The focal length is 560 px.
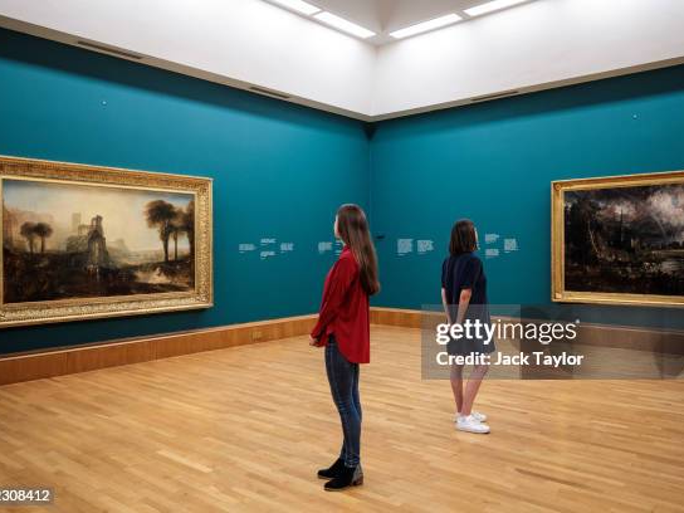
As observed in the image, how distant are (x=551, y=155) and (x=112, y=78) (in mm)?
9134

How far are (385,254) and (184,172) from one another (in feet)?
20.5

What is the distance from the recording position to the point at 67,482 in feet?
16.0

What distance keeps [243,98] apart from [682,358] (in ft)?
33.7

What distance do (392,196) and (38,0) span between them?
9.24 m

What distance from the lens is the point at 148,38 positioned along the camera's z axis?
10182 millimetres

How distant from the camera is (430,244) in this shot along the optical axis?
14554 millimetres

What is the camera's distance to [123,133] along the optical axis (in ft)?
34.2

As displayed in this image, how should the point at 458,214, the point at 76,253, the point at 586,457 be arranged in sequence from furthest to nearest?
the point at 458,214, the point at 76,253, the point at 586,457

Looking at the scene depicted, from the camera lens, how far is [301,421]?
6604 millimetres

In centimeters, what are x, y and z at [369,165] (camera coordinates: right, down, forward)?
(77, -259, 1590)

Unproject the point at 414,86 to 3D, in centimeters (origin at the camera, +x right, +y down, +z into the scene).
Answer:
(182, -428, 1406)

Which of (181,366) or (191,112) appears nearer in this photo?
(181,366)

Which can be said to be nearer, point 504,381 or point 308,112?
point 504,381

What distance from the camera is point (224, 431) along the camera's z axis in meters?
6.23

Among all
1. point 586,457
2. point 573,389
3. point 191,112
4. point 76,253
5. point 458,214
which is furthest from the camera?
point 458,214

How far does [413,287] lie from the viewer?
48.7 feet

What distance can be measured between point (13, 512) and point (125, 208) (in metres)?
6.78

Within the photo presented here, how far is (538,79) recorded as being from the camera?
11941 mm

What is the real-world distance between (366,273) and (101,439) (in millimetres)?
3612

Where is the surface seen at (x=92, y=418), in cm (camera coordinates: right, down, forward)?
(-298, 193, 676)

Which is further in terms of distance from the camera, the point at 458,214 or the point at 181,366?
the point at 458,214

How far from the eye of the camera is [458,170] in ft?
45.8
